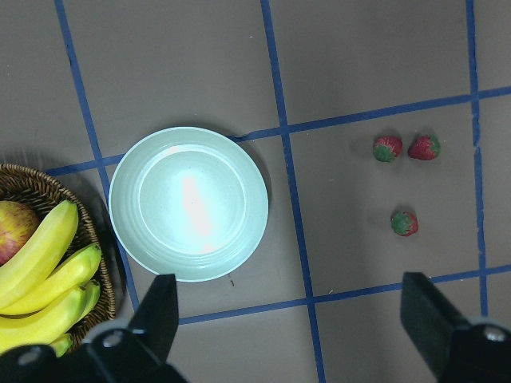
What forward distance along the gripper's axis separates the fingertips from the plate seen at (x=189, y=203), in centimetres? Something like 31.3 centimetres.
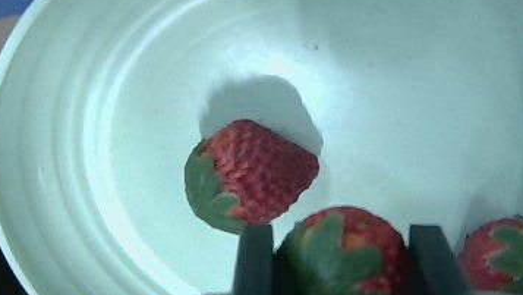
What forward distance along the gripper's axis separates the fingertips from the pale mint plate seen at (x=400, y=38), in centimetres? Something like 3.9 centimetres.
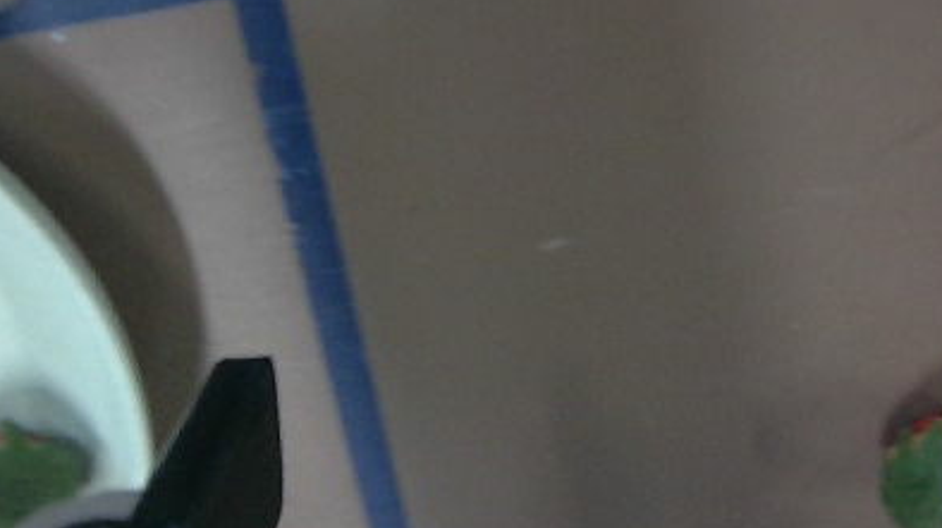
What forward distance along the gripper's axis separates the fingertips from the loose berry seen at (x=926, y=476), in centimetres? Something like 8.2 centimetres.
